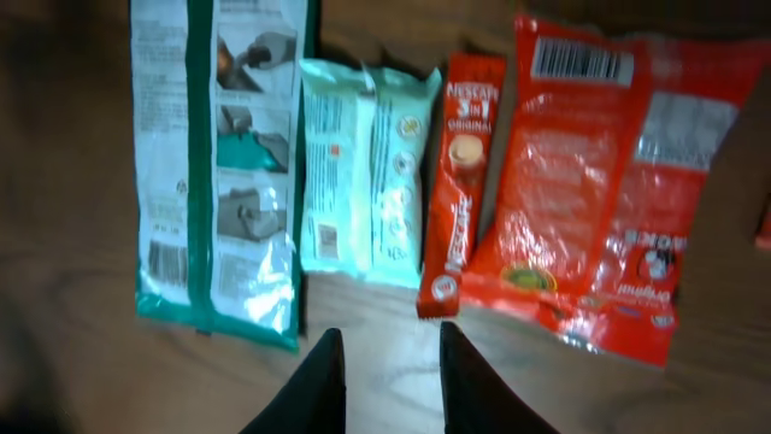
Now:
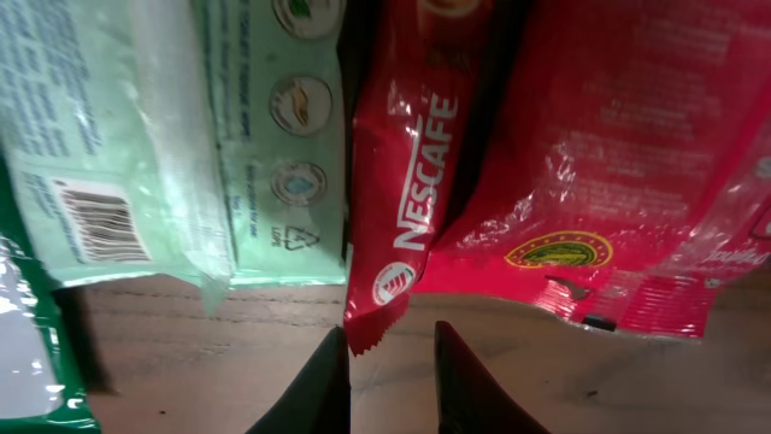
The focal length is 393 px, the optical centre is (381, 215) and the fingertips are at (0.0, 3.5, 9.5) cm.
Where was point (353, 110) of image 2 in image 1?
[427, 202]
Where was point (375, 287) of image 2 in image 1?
[433, 286]
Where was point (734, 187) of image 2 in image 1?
[609, 243]
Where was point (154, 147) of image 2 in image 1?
[350, 209]
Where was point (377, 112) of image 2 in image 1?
[434, 201]
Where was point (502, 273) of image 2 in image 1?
[504, 291]
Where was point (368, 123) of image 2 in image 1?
[434, 208]
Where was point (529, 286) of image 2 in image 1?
[524, 305]
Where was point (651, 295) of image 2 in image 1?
[604, 321]
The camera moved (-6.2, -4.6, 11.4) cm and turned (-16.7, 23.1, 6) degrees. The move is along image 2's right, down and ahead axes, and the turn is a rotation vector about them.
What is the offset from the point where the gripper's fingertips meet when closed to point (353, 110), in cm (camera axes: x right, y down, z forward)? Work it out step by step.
Match in image 1: (427, 202)
Lens distortion: small
With the camera's turn undone = (427, 202) rotated by (16.7, -23.1, -6) degrees = (254, 82)
Parallax in x = 254 − 353 = -99 px
Pixels from centre = 254 − 381 = -127 px
Depth = (focal length × move right − pixels from centre × move ahead) / parallax = (393 × (-6.2) − (-127) × 11.4) / (-99) = (-2436.6 − (-1447.8)) / (-99) = -988.8 / (-99) = 10.0 cm
Right of the camera = (x − centre x) × depth / focal length = (353 − 381) × 10.0 / 393 = -0.7 cm
Down from the camera = (y − centre y) × depth / focal length = (110 − 215) × 10.0 / 393 = -2.7 cm
Offset = (right, down, depth) − fingertips = (-0.7, -2.7, 10.0) − (0.0, 3.5, 9.5) = (-0.7, -6.2, 0.5) cm
Is that point where the fingertips would close? no
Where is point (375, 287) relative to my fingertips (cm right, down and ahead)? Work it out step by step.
Match in image 1: (433, 286)
Lens distortion: small
With the camera's turn undone = (433, 286) rotated by (16.7, -23.1, -6) degrees = (272, 172)
Parallax in y = 172 − 287 = -115 px
Pixels from centre = 172 − 215 = -43 px
Depth = (focal length × move down − pixels from centre × move ahead) / parallax = (393 × (-4.6) − (-43) × 11.4) / (-115) = (-1807.8 − (-490.2)) / (-115) = -1317.6 / (-115) = 11.5 cm
Right of the camera = (x − centre x) × depth / focal length = (375 − 381) × 11.5 / 393 = -0.2 cm
Down from the camera = (y − centre y) × depth / focal length = (287 − 215) × 11.5 / 393 = 2.1 cm
Offset = (right, down, depth) − fingertips = (-0.2, 2.1, 11.5) − (0.0, 3.5, 9.5) = (-0.2, -1.4, 2.0) cm
Is that point where the fingertips would close? no
